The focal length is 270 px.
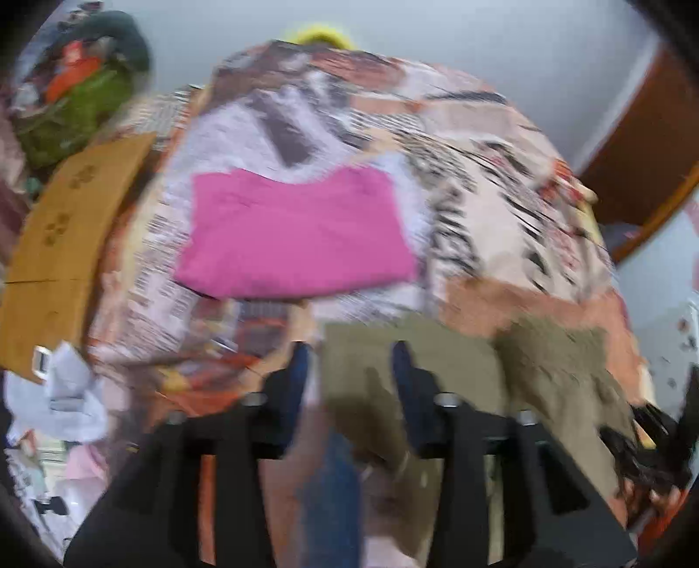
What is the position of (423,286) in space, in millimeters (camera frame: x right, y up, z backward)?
(68, -5, -247)

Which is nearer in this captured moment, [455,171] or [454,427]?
[454,427]

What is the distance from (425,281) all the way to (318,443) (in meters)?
0.169

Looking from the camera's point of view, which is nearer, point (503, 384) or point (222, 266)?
point (503, 384)

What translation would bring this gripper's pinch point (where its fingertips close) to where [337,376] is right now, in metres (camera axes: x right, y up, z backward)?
(-0.009, -0.028, -0.040)

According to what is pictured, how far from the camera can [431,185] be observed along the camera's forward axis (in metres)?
0.298

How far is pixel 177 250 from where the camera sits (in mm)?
254

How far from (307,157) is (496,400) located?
388 mm

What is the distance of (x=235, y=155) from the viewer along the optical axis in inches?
12.77

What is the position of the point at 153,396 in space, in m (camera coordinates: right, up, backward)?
(-0.171, -0.100, -0.171)

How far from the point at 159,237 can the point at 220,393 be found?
0.196m

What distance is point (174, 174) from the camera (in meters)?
0.296

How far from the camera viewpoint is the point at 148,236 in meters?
0.250

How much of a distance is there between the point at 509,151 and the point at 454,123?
4.83 inches

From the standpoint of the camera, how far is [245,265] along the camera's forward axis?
0.809 feet

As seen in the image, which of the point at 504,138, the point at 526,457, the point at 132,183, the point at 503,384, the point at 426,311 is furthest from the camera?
the point at 504,138

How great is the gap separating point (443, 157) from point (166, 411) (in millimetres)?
423

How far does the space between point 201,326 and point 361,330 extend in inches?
5.90

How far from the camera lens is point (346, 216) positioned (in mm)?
285

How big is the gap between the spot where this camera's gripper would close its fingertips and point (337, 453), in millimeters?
92

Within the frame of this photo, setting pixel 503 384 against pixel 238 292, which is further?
pixel 238 292

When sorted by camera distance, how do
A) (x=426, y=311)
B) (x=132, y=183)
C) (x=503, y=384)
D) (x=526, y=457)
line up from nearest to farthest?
(x=526, y=457)
(x=503, y=384)
(x=426, y=311)
(x=132, y=183)

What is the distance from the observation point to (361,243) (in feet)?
0.872

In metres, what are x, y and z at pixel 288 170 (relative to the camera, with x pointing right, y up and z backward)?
(-0.088, 0.159, -0.357)

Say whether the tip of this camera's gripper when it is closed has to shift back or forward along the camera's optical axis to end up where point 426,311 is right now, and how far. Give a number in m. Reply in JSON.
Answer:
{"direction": "forward", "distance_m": 0.093}

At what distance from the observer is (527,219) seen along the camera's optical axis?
28.4 centimetres

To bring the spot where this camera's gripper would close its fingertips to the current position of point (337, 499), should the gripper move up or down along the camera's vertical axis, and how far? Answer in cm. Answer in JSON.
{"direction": "down", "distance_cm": 11.2}
